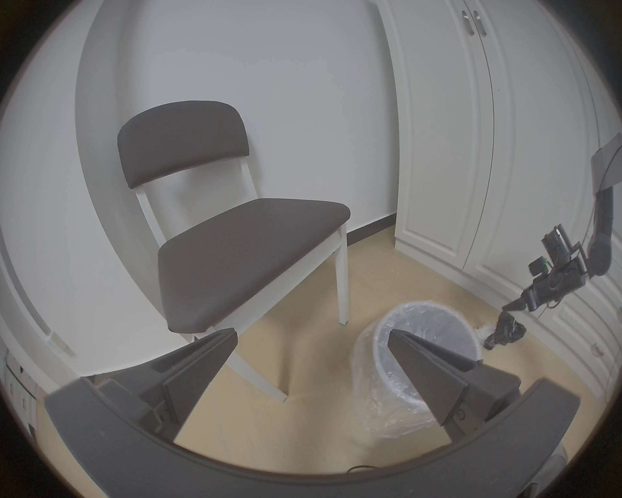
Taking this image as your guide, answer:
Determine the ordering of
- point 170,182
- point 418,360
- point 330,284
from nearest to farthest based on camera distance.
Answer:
point 418,360, point 170,182, point 330,284

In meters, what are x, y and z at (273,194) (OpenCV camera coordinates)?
(-0.158, -0.238, 0.688)

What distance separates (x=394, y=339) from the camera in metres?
0.08

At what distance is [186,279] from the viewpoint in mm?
206

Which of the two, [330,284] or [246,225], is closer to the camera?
[246,225]

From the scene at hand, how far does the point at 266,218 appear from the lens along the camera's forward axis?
36.2cm

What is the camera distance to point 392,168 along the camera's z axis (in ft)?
3.12

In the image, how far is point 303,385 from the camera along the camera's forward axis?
418mm

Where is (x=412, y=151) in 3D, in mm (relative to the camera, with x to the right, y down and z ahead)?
(439, -425, 589)

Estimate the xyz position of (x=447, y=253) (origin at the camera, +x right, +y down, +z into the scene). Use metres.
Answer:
(0.611, 0.015, 0.620)

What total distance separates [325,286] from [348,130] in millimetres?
764

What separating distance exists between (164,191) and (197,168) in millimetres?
148

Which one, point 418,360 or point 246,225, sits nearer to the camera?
point 418,360

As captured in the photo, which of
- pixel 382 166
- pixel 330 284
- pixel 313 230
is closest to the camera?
pixel 313 230

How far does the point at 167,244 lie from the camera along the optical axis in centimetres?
34.4

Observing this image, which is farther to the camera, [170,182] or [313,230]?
[170,182]

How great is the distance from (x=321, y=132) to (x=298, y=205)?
0.49 meters

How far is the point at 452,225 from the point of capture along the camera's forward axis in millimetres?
562

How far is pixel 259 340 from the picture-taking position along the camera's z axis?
0.57m

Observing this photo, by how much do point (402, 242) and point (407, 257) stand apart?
0.281ft

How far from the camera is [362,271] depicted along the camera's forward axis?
817 mm

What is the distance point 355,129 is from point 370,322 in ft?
2.90

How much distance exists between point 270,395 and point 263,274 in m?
0.35
